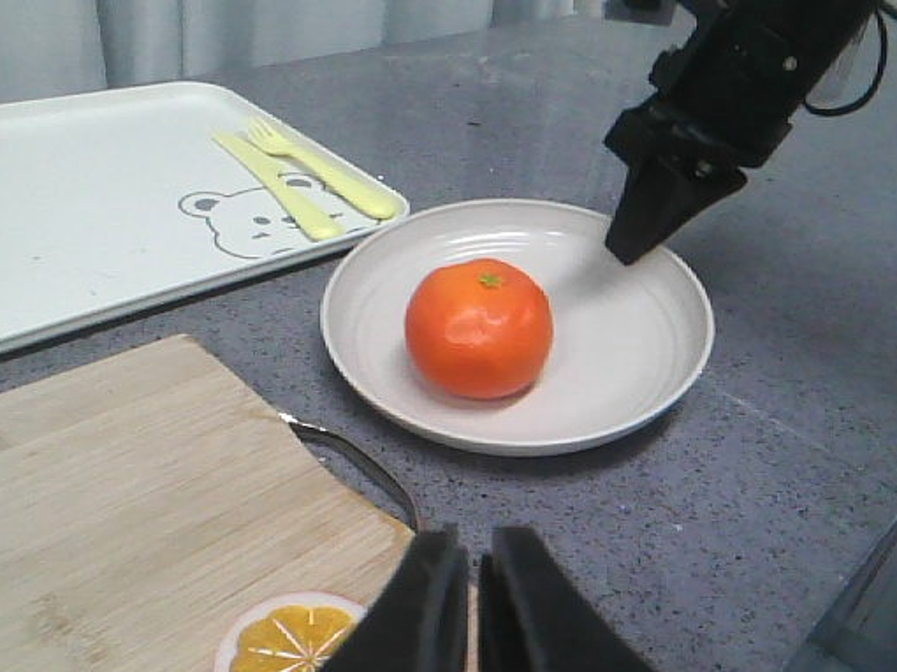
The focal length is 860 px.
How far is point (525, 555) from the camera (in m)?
0.112
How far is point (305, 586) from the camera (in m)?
0.309
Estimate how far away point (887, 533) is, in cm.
40.4
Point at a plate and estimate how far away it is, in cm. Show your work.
Location: (635, 326)
Endpoints: (322, 327), (713, 327)
Size in the image = 713 - 322 = 391 px
True size ≈ 20.1 cm
Distance from the camera = focal length × true size / size in the image = 860 × 20.1 / 391 = 44.2 cm
